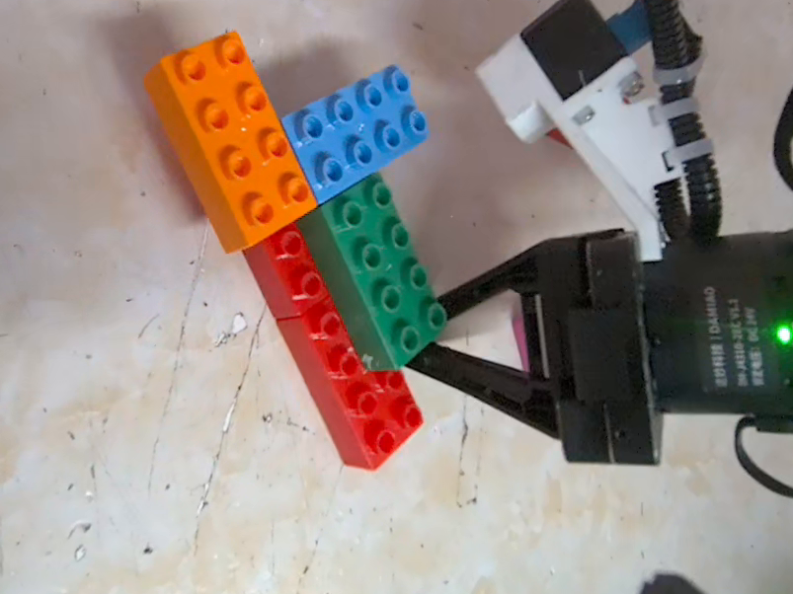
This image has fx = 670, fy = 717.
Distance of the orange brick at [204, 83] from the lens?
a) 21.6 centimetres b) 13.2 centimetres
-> a)
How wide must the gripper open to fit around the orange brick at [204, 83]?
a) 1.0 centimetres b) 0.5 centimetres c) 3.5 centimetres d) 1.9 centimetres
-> c)
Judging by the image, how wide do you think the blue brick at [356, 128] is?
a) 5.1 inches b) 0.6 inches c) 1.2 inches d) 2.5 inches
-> c)
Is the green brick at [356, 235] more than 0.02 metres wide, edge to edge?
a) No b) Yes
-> b)
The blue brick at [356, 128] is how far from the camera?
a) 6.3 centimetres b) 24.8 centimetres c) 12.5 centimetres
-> b)
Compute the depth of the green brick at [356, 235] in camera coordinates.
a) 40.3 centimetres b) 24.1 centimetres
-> b)
